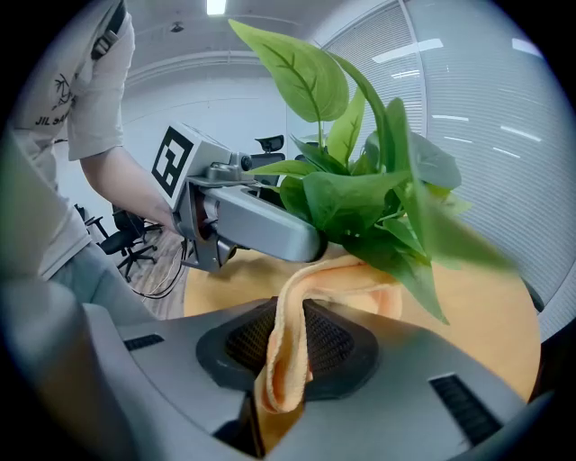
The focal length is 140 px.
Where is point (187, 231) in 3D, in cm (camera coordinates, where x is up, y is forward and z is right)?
(-0.1, 10.8, -9.4)

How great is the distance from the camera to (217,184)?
98 millimetres

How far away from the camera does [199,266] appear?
15.1 cm

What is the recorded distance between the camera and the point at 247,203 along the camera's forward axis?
8.7cm

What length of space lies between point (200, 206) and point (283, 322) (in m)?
0.119

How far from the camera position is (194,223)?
10.4 cm

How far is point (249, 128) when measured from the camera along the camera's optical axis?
78.40 inches

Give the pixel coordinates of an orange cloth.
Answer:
(289, 352)

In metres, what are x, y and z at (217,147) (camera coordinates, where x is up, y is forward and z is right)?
(0.078, 0.107, -0.068)

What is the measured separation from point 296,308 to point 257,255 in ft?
0.462

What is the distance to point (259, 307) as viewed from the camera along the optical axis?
0.089 metres

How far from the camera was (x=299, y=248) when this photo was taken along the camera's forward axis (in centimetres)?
8.2

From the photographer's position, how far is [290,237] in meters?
0.082

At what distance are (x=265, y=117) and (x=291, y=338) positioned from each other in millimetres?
2827

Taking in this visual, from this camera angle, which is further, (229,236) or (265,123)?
(265,123)

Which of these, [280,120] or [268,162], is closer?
[268,162]

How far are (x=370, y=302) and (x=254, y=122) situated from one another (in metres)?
2.777

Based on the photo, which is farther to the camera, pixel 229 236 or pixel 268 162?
pixel 268 162
